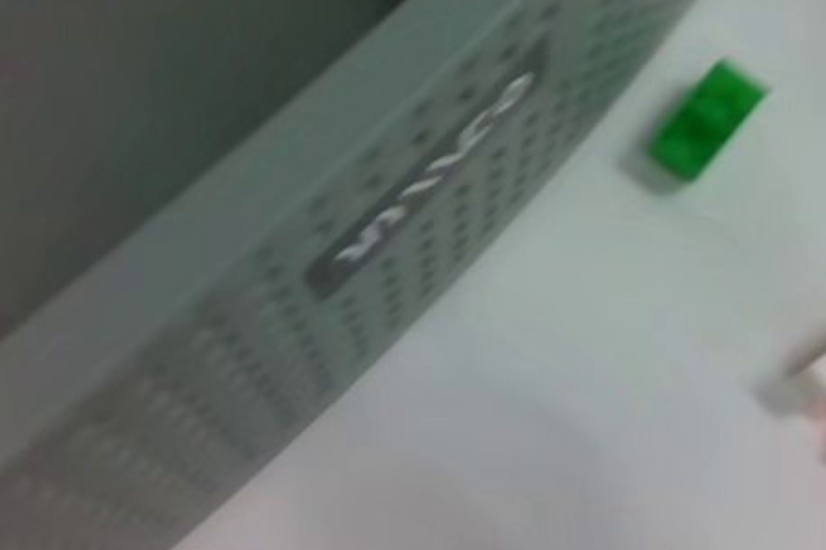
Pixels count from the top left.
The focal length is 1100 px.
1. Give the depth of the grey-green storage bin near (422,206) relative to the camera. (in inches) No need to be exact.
Roughly 8 inches.
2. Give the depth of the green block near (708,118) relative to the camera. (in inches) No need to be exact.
Roughly 12 inches.
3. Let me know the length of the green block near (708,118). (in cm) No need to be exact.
It's about 3 centimeters long.
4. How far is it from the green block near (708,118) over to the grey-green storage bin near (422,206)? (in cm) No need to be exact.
Estimated: 13 centimeters.
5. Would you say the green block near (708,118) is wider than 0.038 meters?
no
